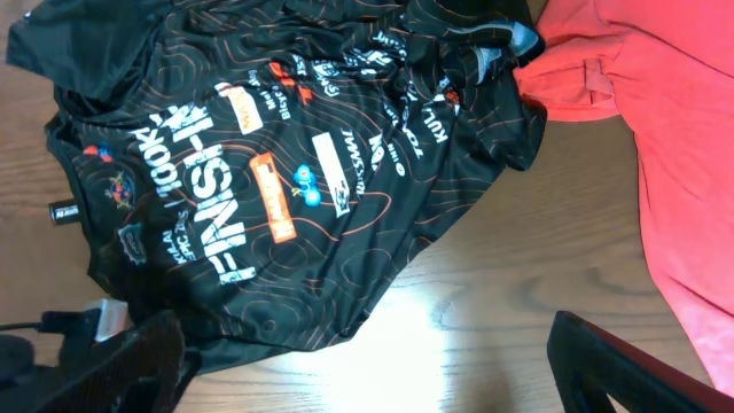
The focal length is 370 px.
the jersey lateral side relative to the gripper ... Left
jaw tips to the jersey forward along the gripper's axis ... 342 mm
